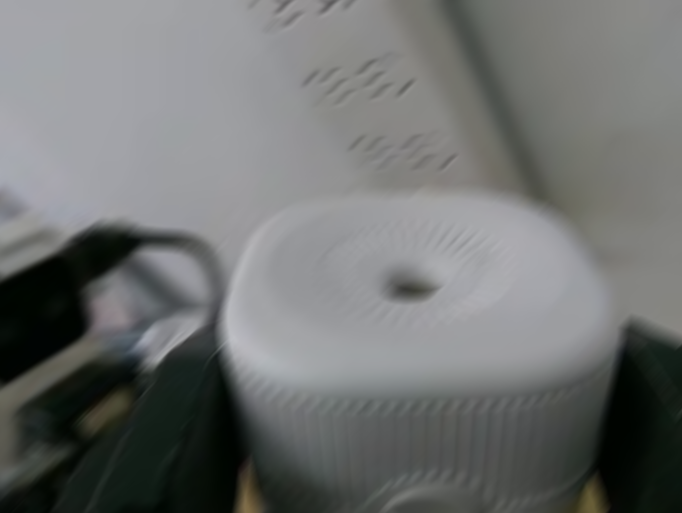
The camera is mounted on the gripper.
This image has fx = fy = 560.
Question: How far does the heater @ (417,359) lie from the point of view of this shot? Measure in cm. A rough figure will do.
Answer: 7

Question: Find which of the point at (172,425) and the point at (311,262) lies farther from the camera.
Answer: point at (311,262)

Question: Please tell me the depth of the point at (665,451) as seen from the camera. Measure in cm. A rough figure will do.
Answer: 7

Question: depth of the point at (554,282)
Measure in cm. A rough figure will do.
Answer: 8

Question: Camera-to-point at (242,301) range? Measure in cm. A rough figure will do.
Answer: 8

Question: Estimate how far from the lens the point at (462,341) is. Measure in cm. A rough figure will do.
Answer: 7

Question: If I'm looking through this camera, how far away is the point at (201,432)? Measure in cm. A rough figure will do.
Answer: 7

